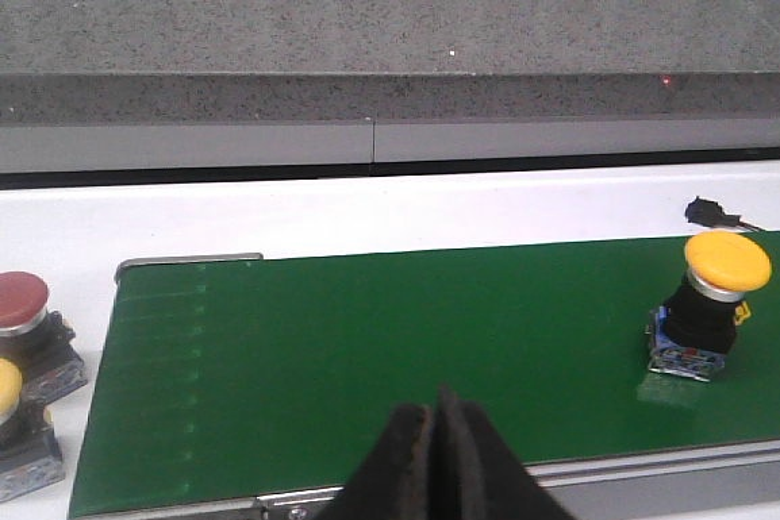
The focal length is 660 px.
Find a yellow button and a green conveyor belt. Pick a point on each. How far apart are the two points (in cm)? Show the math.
Yellow button: at (727, 260), depth ≈ 31.3 cm
Green conveyor belt: at (253, 377), depth ≈ 32.7 cm
Gap across the image ≈ 23.4 cm
Depth gap = 32.7 - 31.3 = 1.4 cm
Distance = sqrt(gap across the image^2 + depth gap^2) = sqrt(23.4^2 + 1.4^2) = 23.4 cm
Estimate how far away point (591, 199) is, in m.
0.561
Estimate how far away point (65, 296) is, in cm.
44.2
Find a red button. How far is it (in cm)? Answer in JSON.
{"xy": [22, 289], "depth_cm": 34.7}
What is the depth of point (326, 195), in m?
0.537
